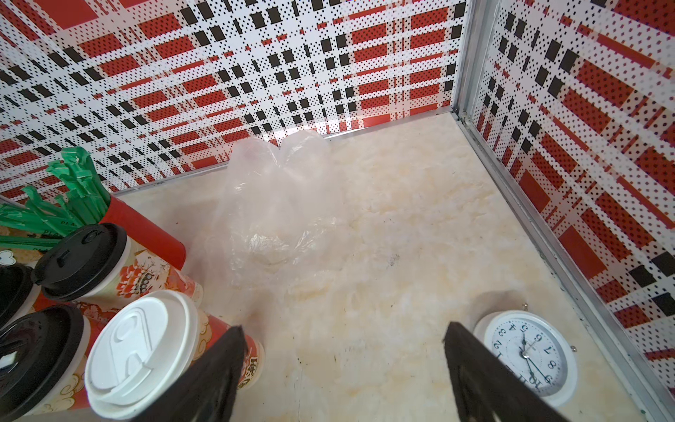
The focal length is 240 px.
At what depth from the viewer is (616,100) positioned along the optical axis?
0.264m

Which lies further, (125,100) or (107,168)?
(107,168)

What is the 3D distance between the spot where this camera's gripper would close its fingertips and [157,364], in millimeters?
178

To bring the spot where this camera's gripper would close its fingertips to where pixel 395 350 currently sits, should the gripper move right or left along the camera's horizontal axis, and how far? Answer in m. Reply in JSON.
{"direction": "right", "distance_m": 0.072}

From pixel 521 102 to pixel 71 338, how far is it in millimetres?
651

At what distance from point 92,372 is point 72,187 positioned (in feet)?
0.883

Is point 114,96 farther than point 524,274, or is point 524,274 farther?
point 114,96

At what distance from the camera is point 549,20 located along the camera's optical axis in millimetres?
324

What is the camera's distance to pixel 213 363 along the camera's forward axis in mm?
75

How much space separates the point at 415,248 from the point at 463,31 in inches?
16.24

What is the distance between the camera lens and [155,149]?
0.600m

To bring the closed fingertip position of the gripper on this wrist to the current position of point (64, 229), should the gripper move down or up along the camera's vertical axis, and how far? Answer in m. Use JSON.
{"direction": "up", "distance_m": 0.025}

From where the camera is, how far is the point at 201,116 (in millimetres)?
551

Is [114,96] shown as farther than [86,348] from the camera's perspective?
Yes

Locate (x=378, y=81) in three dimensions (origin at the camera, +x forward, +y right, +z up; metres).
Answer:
(0.534, 0.087, 0.265)

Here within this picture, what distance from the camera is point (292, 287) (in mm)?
386

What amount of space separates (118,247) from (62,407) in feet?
0.463

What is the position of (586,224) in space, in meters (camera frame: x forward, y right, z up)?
(0.328, 0.344, -0.022)

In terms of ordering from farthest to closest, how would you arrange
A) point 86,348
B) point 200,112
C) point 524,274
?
point 200,112 → point 524,274 → point 86,348

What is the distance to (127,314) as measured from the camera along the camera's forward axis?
0.678ft

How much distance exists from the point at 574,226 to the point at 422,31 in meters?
0.411

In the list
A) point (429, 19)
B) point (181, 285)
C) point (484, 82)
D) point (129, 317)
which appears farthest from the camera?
point (484, 82)

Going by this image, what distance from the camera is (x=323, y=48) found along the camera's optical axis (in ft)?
1.552

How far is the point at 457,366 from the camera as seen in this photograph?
89 mm

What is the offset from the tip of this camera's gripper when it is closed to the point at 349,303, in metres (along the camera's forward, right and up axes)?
(0.259, 0.014, -0.083)

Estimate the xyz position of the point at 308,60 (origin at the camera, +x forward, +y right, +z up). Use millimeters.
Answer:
(487, -65, 283)

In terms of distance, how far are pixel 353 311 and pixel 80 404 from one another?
11.77 inches
